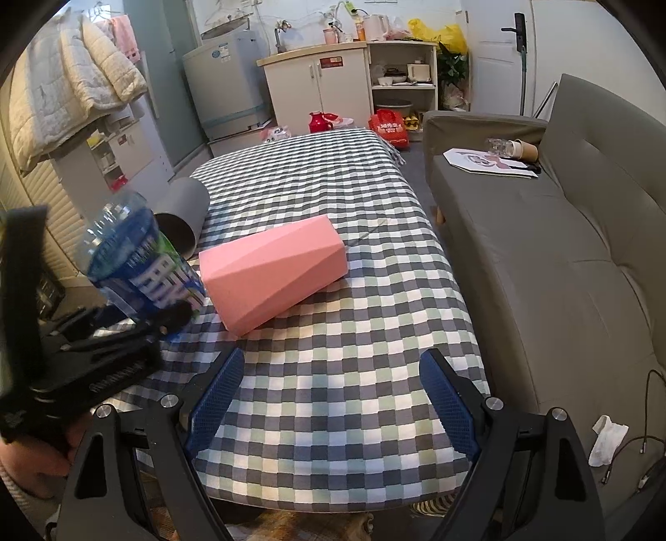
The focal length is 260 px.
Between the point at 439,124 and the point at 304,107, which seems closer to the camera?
the point at 439,124

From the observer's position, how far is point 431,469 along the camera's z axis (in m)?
0.106

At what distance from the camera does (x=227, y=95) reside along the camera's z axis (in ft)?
4.447

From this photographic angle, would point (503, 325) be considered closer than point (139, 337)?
No

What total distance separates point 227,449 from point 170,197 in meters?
0.255

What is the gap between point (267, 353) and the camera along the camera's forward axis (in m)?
0.173

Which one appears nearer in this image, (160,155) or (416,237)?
(416,237)

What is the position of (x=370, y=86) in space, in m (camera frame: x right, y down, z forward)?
(0.255, -1.306, 1.365)

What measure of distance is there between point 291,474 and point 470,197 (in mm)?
710

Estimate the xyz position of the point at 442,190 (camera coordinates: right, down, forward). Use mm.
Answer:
(354, -286, 743)

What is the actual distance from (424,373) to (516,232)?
577 millimetres

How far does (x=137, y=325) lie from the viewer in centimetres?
12.5

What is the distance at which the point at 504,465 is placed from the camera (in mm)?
42

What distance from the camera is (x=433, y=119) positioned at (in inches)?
29.57

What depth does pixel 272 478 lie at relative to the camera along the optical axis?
0.374 ft

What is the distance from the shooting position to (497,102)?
1074mm

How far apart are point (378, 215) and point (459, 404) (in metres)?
0.212

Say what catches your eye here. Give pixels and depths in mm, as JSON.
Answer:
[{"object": "sofa", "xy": [541, 258], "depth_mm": 431}, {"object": "desk", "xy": [378, 253], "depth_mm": 219}, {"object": "bottle", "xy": [137, 266], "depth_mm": 128}, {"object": "tube", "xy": [183, 214], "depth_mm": 229}, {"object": "box", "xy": [272, 277], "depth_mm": 159}]
